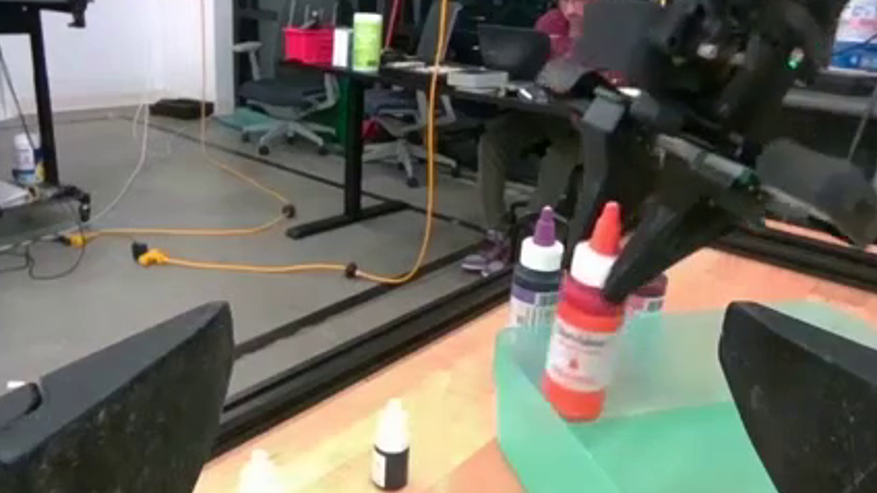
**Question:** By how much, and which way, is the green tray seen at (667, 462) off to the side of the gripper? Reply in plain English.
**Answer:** Measured left/right from the fingertips, the green tray seen at (667, 462) sits 5.0 inches right.

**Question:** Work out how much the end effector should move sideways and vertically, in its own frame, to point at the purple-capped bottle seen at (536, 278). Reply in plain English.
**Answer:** To center the purple-capped bottle seen at (536, 278) on the tool axis, the gripper moves 2.5 inches right and 5.3 inches down.

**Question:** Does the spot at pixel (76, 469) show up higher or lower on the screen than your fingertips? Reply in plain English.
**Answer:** The spot at pixel (76, 469) is lower in the picture.

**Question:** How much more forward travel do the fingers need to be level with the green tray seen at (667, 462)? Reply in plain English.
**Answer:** The axial distance from the jaws to the green tray seen at (667, 462) is 8.3 inches.

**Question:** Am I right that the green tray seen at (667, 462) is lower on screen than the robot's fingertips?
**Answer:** Yes.

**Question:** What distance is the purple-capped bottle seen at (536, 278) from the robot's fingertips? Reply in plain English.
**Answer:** The separation between the fingertips and the purple-capped bottle seen at (536, 278) measures 13.5 inches.

